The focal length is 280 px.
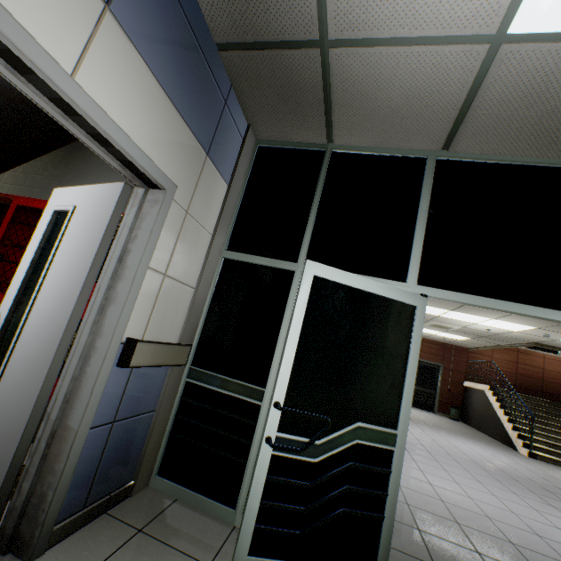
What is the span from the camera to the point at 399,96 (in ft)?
6.89

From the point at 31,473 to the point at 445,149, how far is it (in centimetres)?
363

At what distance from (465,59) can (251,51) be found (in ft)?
4.62

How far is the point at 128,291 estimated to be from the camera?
5.55ft

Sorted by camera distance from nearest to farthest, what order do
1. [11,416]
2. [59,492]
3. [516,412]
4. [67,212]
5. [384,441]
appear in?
[59,492], [11,416], [384,441], [67,212], [516,412]

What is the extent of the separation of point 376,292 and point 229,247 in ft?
4.60

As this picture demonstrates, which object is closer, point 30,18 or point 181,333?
point 30,18

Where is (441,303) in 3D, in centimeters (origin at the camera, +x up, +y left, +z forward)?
(-58, -408, 723)

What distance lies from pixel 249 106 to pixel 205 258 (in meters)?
1.42

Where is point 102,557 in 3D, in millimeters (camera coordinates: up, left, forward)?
(-1518, 974, 1551)

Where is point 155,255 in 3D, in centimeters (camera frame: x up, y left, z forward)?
(17, 84, 189)

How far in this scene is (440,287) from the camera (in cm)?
224

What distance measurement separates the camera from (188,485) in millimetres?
2252

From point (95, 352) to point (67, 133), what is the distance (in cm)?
295

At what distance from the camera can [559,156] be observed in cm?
226

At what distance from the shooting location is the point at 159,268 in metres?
1.96

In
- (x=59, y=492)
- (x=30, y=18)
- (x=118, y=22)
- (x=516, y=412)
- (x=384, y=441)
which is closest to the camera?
(x=30, y=18)

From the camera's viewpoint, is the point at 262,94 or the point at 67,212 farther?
the point at 262,94

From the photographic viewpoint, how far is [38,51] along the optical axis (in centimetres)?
105

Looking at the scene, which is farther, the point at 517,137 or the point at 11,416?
the point at 517,137

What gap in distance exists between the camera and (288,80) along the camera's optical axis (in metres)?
2.20

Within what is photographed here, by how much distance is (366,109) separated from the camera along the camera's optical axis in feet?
7.48

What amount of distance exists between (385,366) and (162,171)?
2.02 meters
